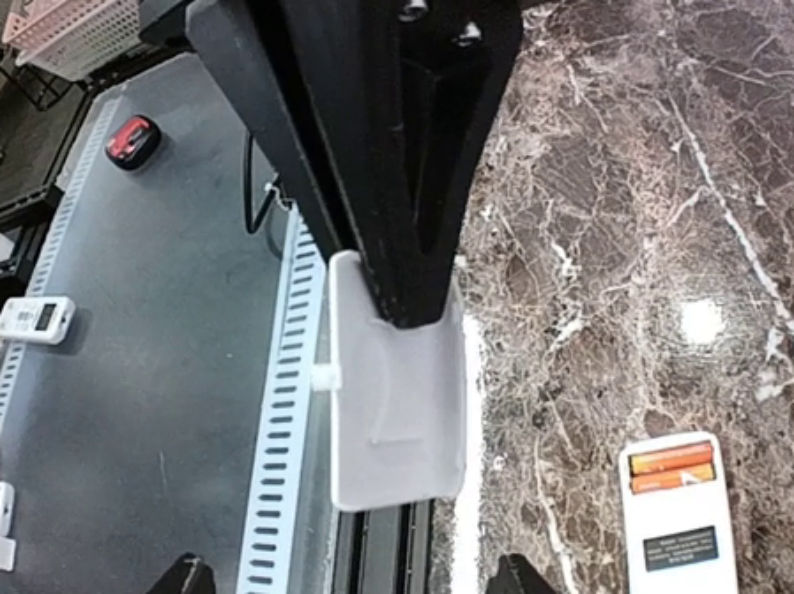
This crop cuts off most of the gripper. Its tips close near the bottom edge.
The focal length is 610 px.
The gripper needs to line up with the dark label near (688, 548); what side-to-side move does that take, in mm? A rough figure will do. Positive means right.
161
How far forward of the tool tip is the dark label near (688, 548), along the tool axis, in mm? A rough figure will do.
99
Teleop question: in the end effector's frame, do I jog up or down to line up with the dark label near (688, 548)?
down
